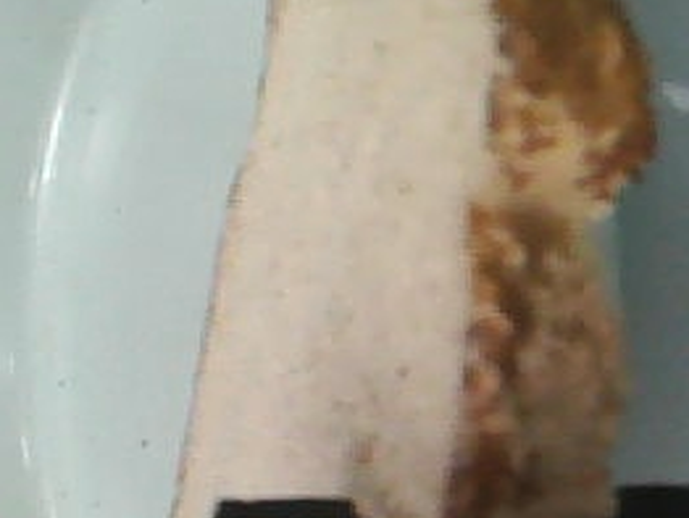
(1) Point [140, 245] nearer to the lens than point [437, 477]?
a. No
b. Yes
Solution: a
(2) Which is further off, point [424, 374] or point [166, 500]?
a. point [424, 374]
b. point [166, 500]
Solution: b
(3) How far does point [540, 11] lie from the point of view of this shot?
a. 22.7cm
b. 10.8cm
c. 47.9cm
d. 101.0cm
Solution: b
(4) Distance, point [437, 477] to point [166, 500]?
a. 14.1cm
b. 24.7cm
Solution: a
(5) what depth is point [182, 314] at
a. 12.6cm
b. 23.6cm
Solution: b
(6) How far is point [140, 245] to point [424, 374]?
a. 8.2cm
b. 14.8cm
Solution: b
